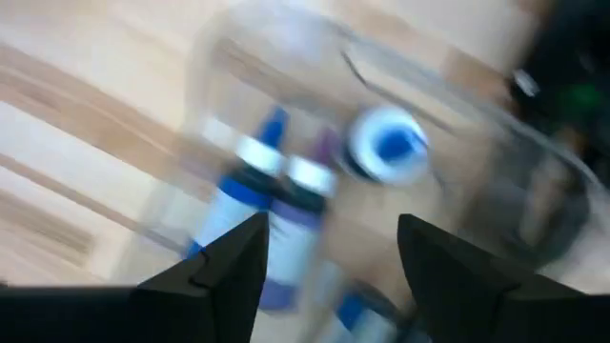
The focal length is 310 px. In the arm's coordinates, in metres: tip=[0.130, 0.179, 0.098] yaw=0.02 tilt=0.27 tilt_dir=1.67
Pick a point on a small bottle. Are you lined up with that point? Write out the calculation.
Small bottle: pixel (246, 185)
Spot straight below the gripper: (325, 189)
Error right in the image ~ -0.049 m
Error up in the image ~ 0.004 m
Image right, in the arm's axes = (cos(yaw), sin(yaw)) = (cos(0.02), sin(0.02)) = (1.000, 0.020)
Image up, in the arm's axes = (-sin(yaw), cos(yaw)) = (-0.020, 1.000)
Move = error right * image right + error up * image up = -0.049 * (1.000, 0.020) + 0.004 * (-0.020, 1.000) = (-0.049, 0.003) m
New position = tip + move = (0.130, 0.179) + (-0.049, 0.003) = (0.081, 0.182) m
Distance to move = sqrt((-0.049)**2 + 0.003**2) = 0.049 m
Lined up (within 0.02 m)? 0.049 >= 0.02, so no
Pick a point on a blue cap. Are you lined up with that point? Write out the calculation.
Blue cap: pixel (270, 134)
Spot straight below the gripper: (325, 189)
Error right in the image ~ -0.035 m
Error up in the image ~ 0.034 m
Image right, in the arm's axes = (cos(yaw), sin(yaw)) = (cos(0.02), sin(0.02)) = (1.000, 0.020)
Image up, in the arm's axes = (-sin(yaw), cos(yaw)) = (-0.020, 1.000)
Move = error right * image right + error up * image up = -0.035 * (1.000, 0.020) + 0.034 * (-0.020, 1.000) = (-0.036, 0.033) m
New position = tip + move = (0.130, 0.179) + (-0.036, 0.033) = (0.094, 0.212) m
Distance to move = sqrt((-0.036)**2 + 0.033**2) = 0.049 m
Lined up (within 0.02 m)? 0.049 >= 0.02, so no
